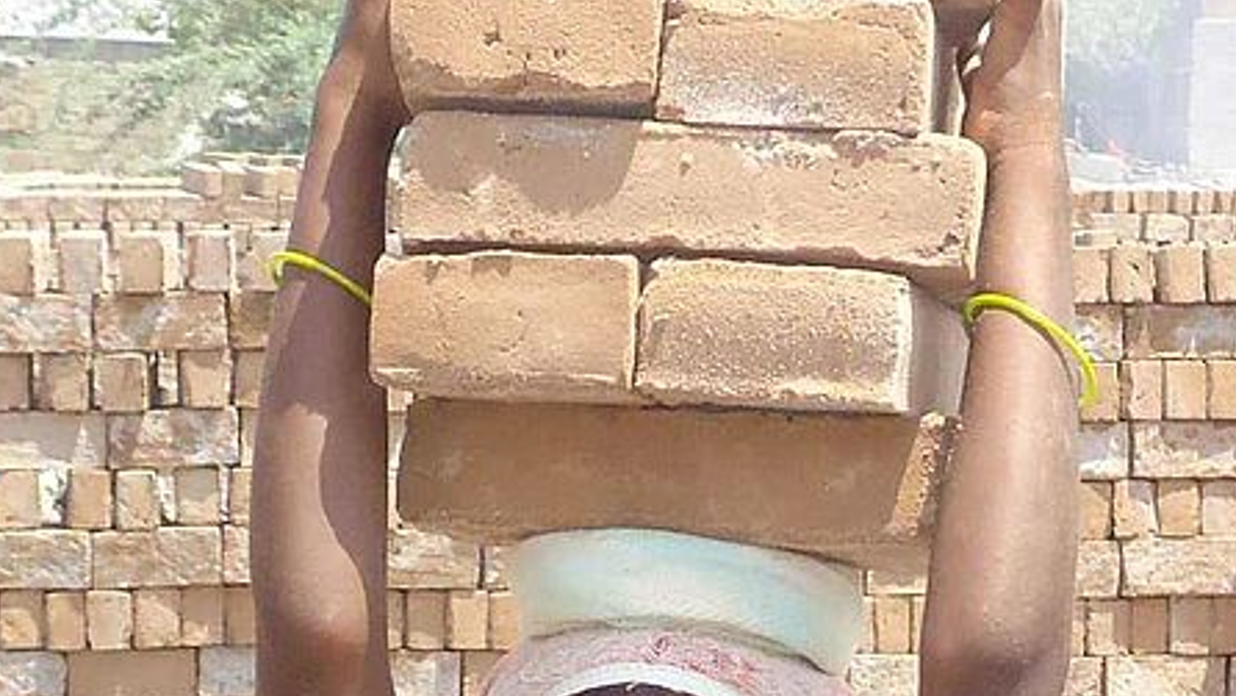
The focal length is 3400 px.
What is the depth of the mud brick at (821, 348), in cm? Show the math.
Endpoints: (637, 325), (966, 344)
Real size ≈ 25.7 cm
Size in the image = √((966 − 637)² + (344 − 325)²) = 330 px
Depth = focal length × real size / size in the image = 3400 × 25.7 / 330 = 264.8 cm
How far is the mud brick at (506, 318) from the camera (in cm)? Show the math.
Endpoints: (371, 323), (638, 330)
Real size ≈ 21.3 cm
Size in the image = √((638 − 371)² + (330 − 323)²) = 267 px
Depth = focal length × real size / size in the image = 3400 × 21.3 / 267 = 271.2 cm
